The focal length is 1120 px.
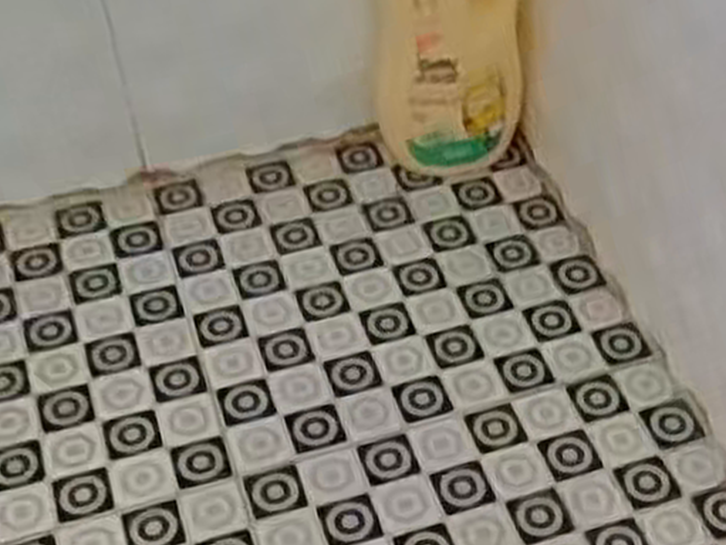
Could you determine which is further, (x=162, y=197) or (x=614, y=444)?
(x=162, y=197)

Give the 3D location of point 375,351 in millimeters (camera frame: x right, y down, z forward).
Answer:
(9, 53, 746)

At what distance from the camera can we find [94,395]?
0.734m

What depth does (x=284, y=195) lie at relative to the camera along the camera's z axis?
0.863 meters

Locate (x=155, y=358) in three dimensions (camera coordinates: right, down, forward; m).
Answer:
(-0.135, 0.058, 0.754)

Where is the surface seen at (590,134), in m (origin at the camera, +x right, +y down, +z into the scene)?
(0.153, -0.092, 0.754)

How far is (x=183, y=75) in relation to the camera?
2.745ft

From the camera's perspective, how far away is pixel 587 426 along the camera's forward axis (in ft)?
2.273

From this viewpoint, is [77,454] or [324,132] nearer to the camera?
[77,454]

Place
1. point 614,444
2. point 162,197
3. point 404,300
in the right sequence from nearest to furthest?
point 614,444, point 404,300, point 162,197

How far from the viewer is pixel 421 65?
80.5 centimetres

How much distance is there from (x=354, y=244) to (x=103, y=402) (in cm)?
21.1

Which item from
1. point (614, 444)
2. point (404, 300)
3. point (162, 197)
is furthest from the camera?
point (162, 197)

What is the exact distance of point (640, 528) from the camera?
63.7cm

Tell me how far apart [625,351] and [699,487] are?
115 millimetres

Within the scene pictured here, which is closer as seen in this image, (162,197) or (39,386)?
(39,386)

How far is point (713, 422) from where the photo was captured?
0.672 meters

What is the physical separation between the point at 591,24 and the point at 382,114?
188mm

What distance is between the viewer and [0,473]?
69.6 centimetres

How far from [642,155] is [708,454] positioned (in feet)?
0.622

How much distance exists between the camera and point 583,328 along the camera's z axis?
2.463ft

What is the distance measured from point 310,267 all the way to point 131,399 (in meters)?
0.158

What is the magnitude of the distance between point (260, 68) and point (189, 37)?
5.5 cm
